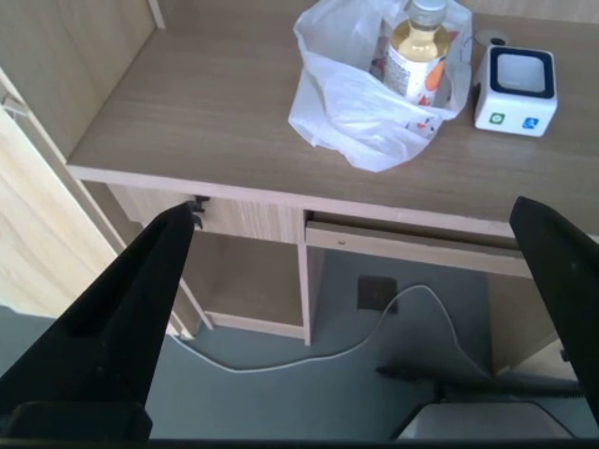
What is the distance between the camera and point column 260, row 164?
1: 538mm
2: 140mm
3: 275mm

1

How far away from the viewer does the counter at column 225, row 137 sit?
1: 873mm
2: 240mm
3: 567mm
4: 369mm

3

What distance separates point column 40, row 388 from the camera?
1: 35mm
2: 72mm
3: 17mm
4: 8mm

2

How far into the scene is point column 453, row 357, counting from the camera?
1: 181mm
2: 587mm
3: 1057mm
4: 326mm

3

what is distance of point column 277, row 70 to the camera
1: 1179mm
2: 652mm
3: 199mm
4: 361mm

2

Find the depth of point column 315, row 398.
1: 225mm
2: 2148mm
3: 1013mm
4: 477mm

3

